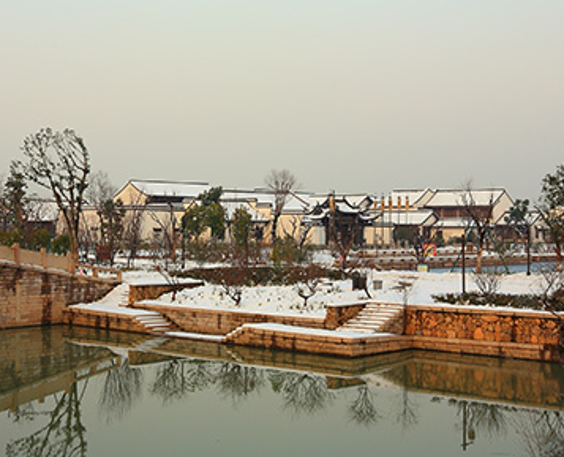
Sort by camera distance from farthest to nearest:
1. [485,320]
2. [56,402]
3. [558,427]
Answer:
[485,320] → [56,402] → [558,427]

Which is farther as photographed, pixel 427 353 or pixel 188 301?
pixel 188 301

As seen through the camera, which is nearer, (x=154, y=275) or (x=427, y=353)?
(x=427, y=353)

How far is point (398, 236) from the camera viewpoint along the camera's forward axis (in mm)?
53140

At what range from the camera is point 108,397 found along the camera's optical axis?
1517 cm

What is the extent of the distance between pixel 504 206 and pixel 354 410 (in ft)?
169

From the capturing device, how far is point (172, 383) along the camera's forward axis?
1626cm

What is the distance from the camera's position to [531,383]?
15862mm

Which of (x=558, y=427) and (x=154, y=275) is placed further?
(x=154, y=275)

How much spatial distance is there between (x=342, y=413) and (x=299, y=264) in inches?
542

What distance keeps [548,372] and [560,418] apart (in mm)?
3584

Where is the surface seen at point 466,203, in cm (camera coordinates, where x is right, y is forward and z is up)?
(1293, 5608, 179)

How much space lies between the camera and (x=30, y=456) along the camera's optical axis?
1148cm

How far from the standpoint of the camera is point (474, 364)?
1762cm

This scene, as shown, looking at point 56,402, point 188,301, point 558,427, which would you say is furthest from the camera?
point 188,301

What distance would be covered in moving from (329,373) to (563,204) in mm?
10222

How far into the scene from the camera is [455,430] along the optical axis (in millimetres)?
12595

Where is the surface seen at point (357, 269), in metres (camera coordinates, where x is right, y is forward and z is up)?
(2.61, 27.53, -1.43)

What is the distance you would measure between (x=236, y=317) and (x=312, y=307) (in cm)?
201

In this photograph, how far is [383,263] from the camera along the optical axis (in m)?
35.2

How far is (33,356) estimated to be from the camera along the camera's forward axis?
62.8 feet

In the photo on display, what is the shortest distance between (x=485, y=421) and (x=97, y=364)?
925cm

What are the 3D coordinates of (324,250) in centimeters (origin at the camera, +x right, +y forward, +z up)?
(230, 4309, -121)
